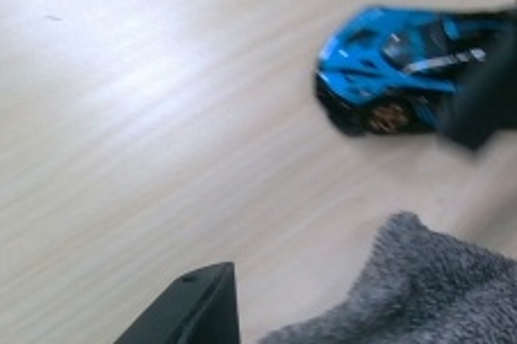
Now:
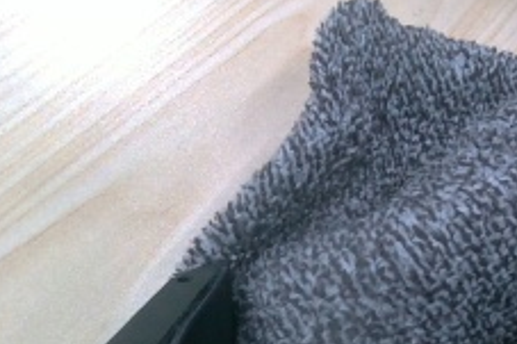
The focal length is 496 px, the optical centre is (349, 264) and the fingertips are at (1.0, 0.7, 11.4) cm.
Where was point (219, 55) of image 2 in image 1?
[303, 222]
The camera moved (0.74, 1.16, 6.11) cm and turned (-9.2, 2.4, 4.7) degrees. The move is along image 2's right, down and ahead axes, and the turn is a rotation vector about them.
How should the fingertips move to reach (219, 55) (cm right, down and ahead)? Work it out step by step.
Same point in image 1: (303, 222)
Lens distortion: small
Without the rotation = (303, 222) rotated by (9.2, -2.4, -4.7) degrees = (274, 145)
Parallax in y = 145 - 55 = 90 px
Pixels from centre = 145 - 264 = -119 px
Depth = (focal length * move down - pixels from centre * move ahead) / parallax = (496 * 1.16 - (-119) * 6.11) / 90 = (575.36 - (-727.09)) / 90 = 1302.45 / 90 = 14.5 cm
Right of the camera = (x - centre x) * depth / focal length = (219 - 349) * 14.5 / 496 = -3.8 cm
Down from the camera = (y - centre y) * depth / focal length = (55 - 264) * 14.5 / 496 = -6.1 cm
From the fingertips = (right, down, depth) - fingertips = (-3.8, -6.1, 14.5) - (1.0, 0.7, 11.4) = (-4.8, -6.8, 3.1) cm
Between the fingers? no
